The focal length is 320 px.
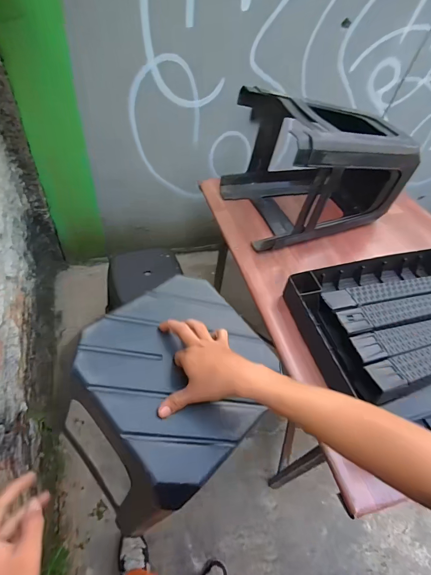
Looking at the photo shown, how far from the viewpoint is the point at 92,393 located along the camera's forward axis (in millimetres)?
415

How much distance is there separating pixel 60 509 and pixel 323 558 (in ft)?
3.062

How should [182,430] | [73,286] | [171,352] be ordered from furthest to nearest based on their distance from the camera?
[73,286] → [171,352] → [182,430]

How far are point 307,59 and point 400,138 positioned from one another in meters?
0.611

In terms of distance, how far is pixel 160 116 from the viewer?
1.299 m

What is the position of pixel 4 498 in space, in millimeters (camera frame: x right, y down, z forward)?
(-236, 235, 358)

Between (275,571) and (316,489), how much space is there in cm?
30.1

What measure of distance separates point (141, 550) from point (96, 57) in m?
1.640

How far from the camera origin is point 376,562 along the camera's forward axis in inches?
45.47

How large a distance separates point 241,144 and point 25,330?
46.32 inches

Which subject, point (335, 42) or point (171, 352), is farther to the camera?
point (335, 42)

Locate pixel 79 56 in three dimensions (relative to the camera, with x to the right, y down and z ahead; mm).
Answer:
(-464, -789, 1080)

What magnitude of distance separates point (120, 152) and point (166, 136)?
216 mm

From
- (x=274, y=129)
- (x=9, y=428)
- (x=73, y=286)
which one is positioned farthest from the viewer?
(x=73, y=286)

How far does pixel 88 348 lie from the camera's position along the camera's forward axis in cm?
43.6

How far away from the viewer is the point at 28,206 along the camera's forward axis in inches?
52.30

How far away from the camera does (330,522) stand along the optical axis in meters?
1.202

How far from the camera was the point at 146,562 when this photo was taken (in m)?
1.009

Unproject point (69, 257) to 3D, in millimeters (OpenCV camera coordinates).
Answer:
(-816, -169, 1780)

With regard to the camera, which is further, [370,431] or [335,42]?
[335,42]

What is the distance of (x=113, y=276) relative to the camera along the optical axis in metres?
1.269

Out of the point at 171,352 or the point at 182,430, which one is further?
the point at 171,352

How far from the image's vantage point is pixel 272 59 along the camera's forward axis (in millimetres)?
1245
